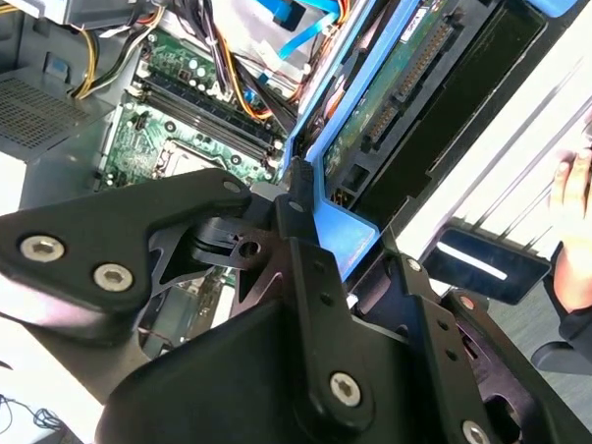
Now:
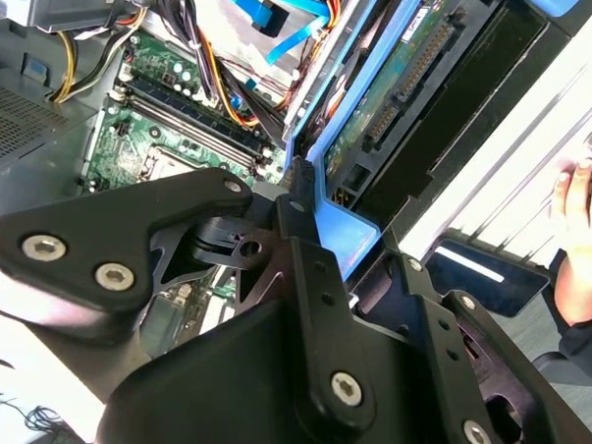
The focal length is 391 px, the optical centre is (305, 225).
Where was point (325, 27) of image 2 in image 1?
[335, 23]
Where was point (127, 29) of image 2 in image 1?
[145, 28]
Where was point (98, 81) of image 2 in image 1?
[117, 77]
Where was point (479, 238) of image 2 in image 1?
[482, 227]
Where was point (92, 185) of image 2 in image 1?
[110, 178]
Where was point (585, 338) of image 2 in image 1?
[583, 323]
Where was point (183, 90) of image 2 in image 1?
[197, 86]
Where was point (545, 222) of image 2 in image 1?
[545, 211]
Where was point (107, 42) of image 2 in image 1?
[126, 41]
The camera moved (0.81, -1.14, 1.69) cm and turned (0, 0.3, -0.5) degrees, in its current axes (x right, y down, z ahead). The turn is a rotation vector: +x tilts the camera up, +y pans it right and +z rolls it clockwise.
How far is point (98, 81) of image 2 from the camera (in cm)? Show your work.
Same point in image 1: (117, 77)
Lens distortion: small
With the camera's turn undone = (117, 77) rotated by (0, -0.3, 0.5) degrees = (116, 75)
Shift in x = 116 - 98 = 18 px
Pixels from centre = 116 - 305 = -189 px
Depth = (focal length * move right - pixels from centre * move ahead) / shift = (391 * 0.81 - (-189) * 1.69) / 18 = (316.71 - (-319.41)) / 18 = 636.12 / 18 = 35.3 cm
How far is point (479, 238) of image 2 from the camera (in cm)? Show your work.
Same point in image 1: (482, 227)
Lens distortion: small
With the camera's turn undone = (482, 227) rotated by (0, -0.3, 0.5) degrees = (480, 229)
Shift in y = 229 - 238 = -9 px, too small to triangulate
Depth ~ 46.3 cm
